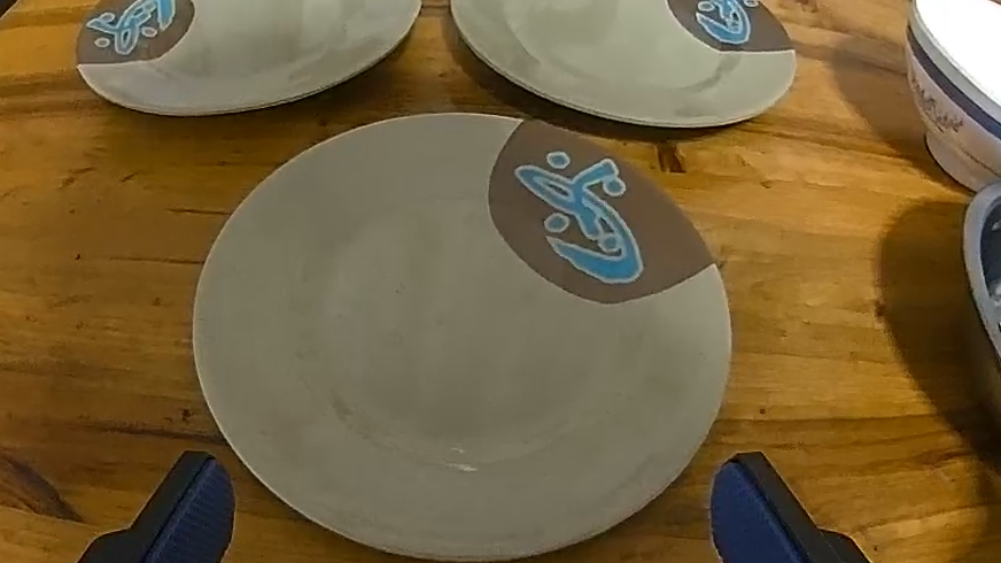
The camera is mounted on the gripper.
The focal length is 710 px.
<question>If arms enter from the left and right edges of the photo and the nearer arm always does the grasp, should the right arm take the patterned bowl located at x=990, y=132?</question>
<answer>yes</answer>
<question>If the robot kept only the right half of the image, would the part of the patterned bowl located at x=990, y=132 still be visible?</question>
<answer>yes</answer>
